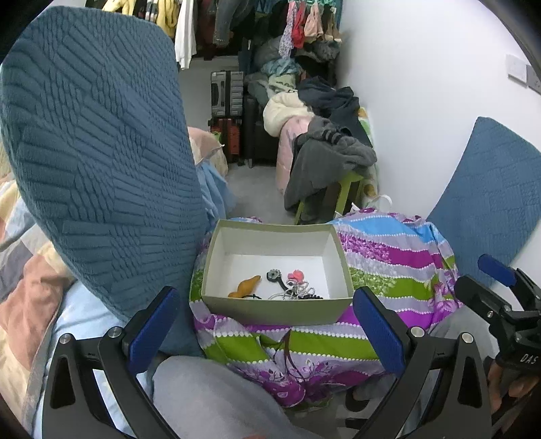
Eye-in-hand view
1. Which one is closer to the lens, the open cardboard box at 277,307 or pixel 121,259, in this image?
pixel 121,259
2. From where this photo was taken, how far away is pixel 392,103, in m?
0.777m
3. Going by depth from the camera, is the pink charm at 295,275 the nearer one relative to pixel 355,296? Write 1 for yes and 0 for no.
0
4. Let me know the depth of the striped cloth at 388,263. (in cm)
49.6cm
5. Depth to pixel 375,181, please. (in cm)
100.6cm
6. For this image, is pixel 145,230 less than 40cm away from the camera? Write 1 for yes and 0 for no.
1
